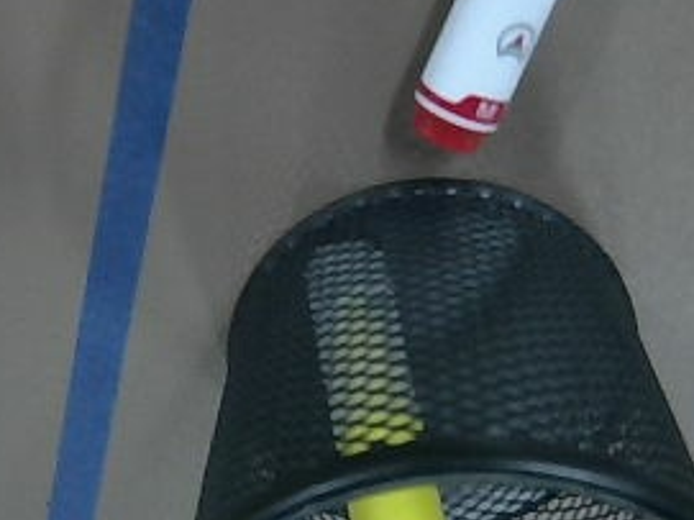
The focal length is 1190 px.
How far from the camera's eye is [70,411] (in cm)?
24.5

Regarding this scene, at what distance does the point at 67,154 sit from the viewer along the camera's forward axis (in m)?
0.221

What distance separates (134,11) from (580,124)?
82 millimetres

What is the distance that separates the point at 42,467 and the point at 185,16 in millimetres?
103

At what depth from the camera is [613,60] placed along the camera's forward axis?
0.699ft

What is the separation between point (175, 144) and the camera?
0.722 feet

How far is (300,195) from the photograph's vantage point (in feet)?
0.734

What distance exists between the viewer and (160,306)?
0.768 feet

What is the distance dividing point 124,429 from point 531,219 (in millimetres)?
95

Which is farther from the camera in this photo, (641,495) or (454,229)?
(454,229)

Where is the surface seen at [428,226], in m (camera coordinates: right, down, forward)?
(0.014, -0.006, 0.207)

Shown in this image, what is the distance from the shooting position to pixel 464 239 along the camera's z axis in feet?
0.666

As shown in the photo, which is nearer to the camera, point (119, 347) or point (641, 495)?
point (641, 495)

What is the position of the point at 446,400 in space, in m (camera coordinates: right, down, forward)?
(0.013, 0.019, 0.157)

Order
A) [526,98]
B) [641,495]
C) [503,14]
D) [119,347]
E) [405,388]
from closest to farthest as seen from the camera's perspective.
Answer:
[641,495]
[405,388]
[503,14]
[526,98]
[119,347]

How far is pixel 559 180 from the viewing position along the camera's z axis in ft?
0.731

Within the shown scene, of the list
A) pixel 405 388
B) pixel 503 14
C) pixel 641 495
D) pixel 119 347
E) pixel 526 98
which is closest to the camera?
pixel 641 495

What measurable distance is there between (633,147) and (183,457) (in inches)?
4.38

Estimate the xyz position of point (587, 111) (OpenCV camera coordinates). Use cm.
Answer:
(4.3, -2.7, 21.7)

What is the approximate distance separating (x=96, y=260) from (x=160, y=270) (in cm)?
1.2

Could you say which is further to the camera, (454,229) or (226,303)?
(226,303)

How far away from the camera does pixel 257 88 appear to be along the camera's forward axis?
21.6 centimetres

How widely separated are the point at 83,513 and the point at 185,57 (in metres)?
0.105
